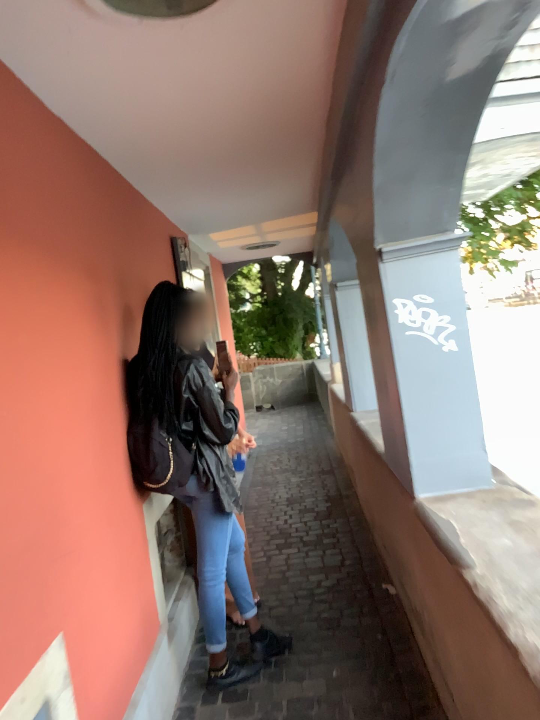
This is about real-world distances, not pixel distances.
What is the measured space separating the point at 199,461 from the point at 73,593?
0.79m

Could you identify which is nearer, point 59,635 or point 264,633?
point 59,635

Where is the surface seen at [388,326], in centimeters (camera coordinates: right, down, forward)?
(42, -9, 211)

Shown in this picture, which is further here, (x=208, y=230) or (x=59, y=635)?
(x=208, y=230)

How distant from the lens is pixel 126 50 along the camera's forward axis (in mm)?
1621

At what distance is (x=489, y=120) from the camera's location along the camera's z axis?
2756mm

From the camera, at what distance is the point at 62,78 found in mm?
1746

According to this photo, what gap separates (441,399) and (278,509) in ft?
8.94

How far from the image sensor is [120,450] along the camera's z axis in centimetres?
218

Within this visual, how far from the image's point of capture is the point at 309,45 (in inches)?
69.7

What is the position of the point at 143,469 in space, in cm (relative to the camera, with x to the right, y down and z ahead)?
(-46, 43, 220)

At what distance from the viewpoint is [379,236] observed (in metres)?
2.26

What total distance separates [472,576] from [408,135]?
1.23 meters

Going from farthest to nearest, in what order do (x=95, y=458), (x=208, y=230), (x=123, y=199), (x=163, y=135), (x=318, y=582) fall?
1. (x=208, y=230)
2. (x=318, y=582)
3. (x=123, y=199)
4. (x=163, y=135)
5. (x=95, y=458)

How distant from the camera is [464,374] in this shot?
2.16 metres

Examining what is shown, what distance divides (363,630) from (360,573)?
23.1 inches

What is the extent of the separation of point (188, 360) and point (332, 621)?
4.81 feet

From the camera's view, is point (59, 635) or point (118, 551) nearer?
point (59, 635)

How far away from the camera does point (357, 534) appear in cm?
388

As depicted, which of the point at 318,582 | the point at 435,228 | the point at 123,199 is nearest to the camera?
the point at 435,228

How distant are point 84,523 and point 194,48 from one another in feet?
4.48

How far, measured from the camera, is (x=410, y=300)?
2.13m

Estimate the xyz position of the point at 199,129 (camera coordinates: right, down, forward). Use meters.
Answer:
(-0.26, -0.85, 2.30)
